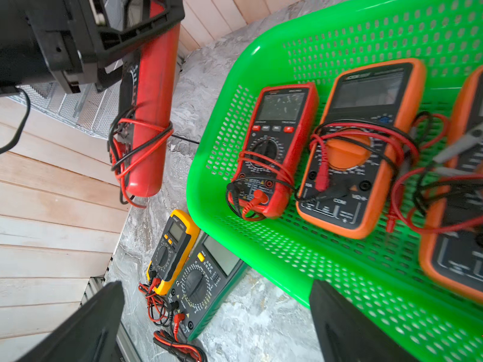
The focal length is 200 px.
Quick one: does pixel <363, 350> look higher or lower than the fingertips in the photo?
Lower.

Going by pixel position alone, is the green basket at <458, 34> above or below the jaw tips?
Above.

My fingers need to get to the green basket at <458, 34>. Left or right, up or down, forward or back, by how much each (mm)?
Right 205 millimetres, then up 113 millimetres, then forward 147 millimetres.

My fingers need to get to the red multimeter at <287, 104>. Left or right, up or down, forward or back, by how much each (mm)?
Right 90 millimetres, then up 49 millimetres, then forward 221 millimetres.

